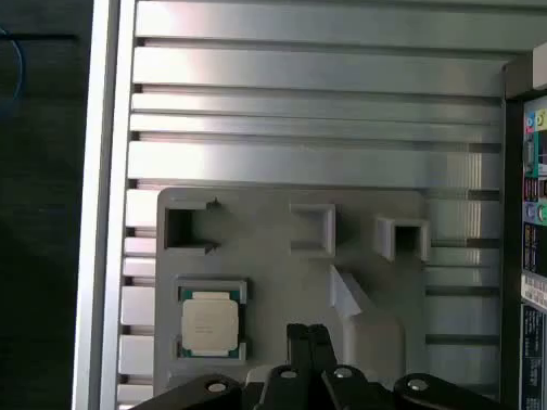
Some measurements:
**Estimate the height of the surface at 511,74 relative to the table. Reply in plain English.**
Measured up from the table, the surface at 511,74 is at 1 inch.

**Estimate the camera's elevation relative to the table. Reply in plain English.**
The lens's height over the table is 14 inches.

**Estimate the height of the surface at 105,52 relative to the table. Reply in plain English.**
Measured up from the table, the surface at 105,52 is at 0 inches.

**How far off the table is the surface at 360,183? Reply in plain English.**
The surface at 360,183 is 0 inches above the table.

